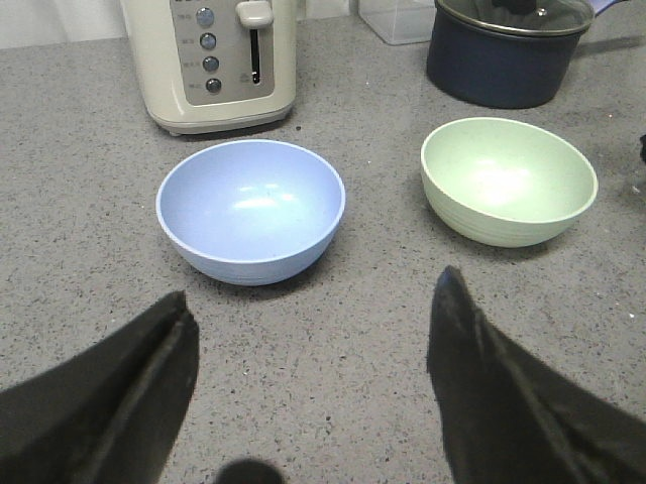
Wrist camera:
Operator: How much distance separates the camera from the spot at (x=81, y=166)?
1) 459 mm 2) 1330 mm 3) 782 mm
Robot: 1
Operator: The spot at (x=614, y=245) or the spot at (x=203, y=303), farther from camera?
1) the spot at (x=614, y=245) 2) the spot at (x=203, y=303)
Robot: 1
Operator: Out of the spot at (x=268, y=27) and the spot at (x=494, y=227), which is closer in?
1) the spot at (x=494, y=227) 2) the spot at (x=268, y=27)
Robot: 1
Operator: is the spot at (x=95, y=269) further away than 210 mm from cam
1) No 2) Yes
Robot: 2
